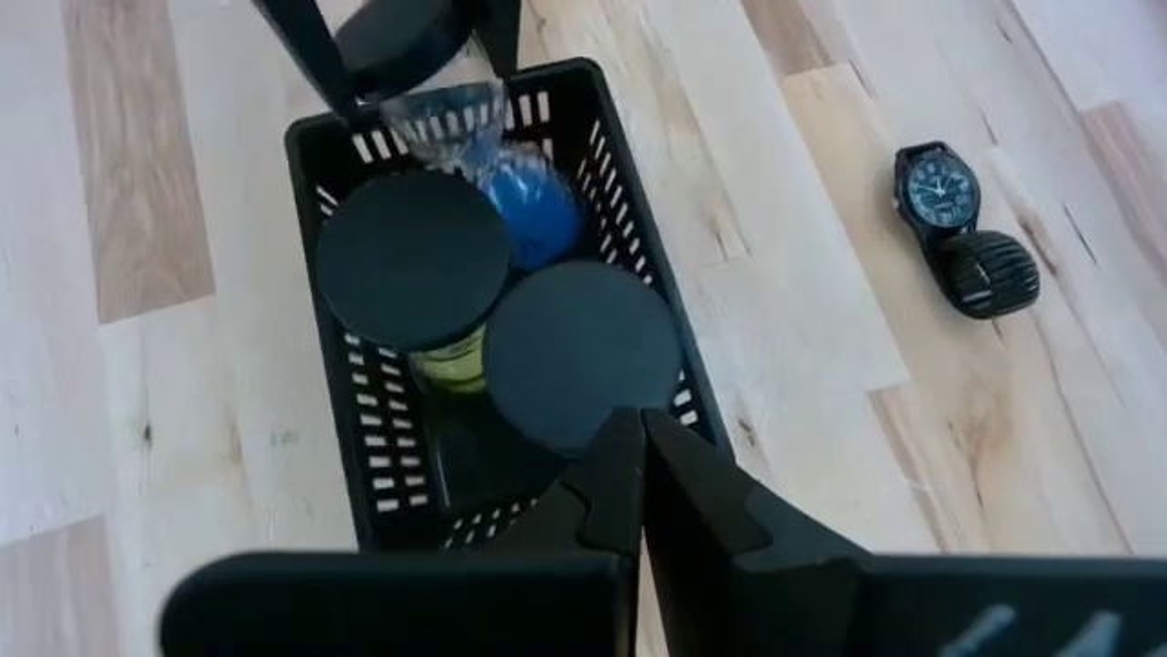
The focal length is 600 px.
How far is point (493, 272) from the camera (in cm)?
14.1
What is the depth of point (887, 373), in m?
0.242
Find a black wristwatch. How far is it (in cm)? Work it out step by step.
Pixel: (981, 265)
Edges: (900, 149), (1013, 311)
Size in the image = sqrt((1013 - 900)^2 + (311 - 149)^2) = 198 px
Real size ≈ 8.0 cm
Depth = focal length * real size / size in the image = 600 * 8.0 / 198 = 24.2 cm
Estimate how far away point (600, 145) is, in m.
0.217
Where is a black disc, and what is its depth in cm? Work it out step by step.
Pixel: (411, 247)
Edges: (359, 334), (467, 183)
Size in the image = sqrt((467 - 359)^2 + (334 - 183)^2) = 186 px
Real size ≈ 4.5 cm
Depth = focal length * real size / size in the image = 600 * 4.5 / 186 = 14.5 cm
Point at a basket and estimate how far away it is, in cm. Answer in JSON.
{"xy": [427, 438], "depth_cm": 23.0}
